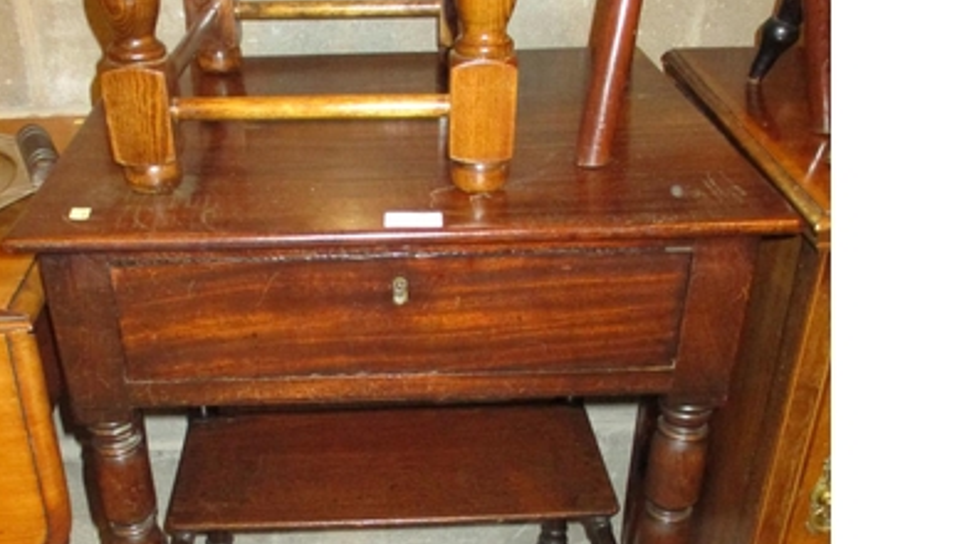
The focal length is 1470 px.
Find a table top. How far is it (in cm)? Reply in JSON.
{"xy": [406, 169], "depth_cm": 114.8}
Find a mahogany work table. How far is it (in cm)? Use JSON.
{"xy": [406, 317], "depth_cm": 110.4}
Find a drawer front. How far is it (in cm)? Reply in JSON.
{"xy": [401, 315], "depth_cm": 110.3}
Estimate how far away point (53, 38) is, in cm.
147.1
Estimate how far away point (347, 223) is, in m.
1.063
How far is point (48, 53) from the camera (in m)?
1.479
